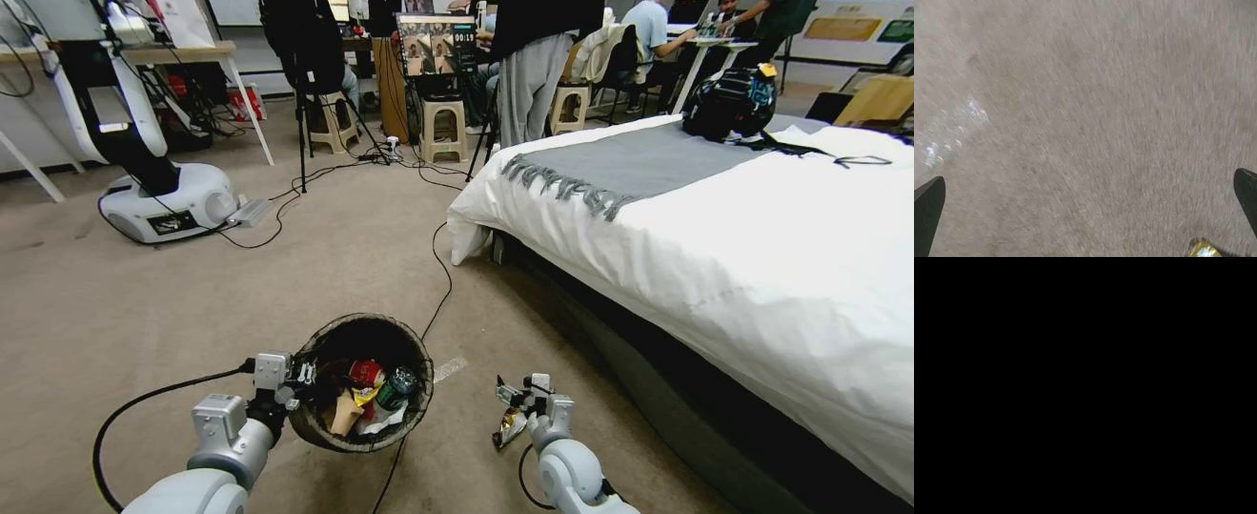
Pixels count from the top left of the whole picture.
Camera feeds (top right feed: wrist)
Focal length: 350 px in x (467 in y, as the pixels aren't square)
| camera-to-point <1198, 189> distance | 30.5 cm |
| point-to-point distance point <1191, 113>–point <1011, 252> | 19.5 cm |
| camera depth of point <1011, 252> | 29.8 cm |
